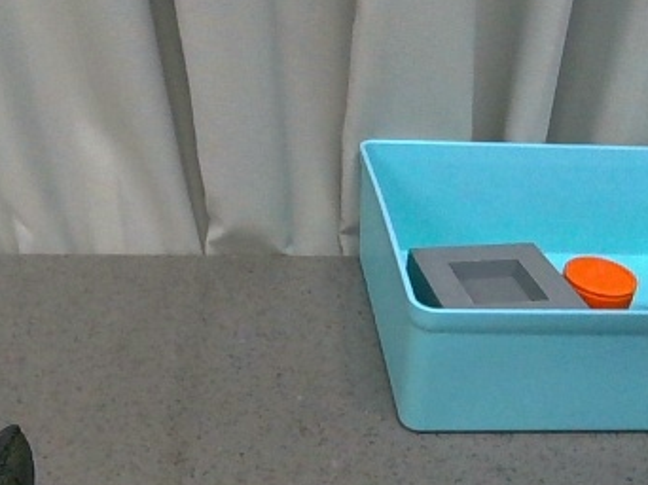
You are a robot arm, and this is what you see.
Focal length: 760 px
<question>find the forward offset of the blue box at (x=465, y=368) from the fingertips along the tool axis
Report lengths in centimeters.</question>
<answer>28.8 centimeters</answer>
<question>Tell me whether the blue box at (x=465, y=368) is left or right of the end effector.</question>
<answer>right</answer>
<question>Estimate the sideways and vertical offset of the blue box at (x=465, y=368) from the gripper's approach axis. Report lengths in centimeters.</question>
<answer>right by 10.6 centimeters; down by 18.8 centimeters</answer>
